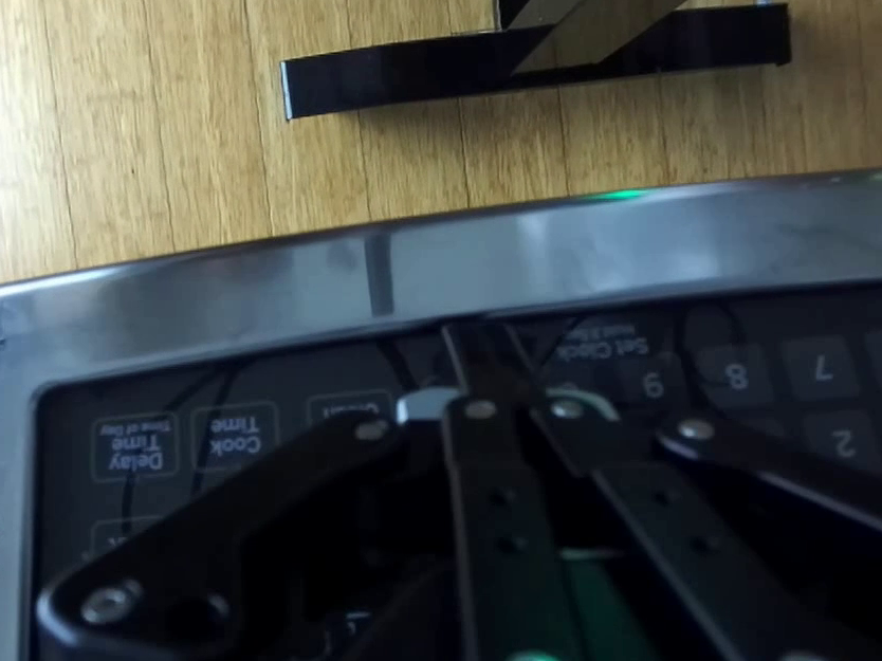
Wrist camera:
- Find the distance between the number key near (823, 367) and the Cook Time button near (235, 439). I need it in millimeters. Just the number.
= 133
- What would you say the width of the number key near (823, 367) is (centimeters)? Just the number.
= 1.4
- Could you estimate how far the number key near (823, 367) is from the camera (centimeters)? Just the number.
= 17.5
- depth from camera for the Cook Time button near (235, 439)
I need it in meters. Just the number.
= 0.174
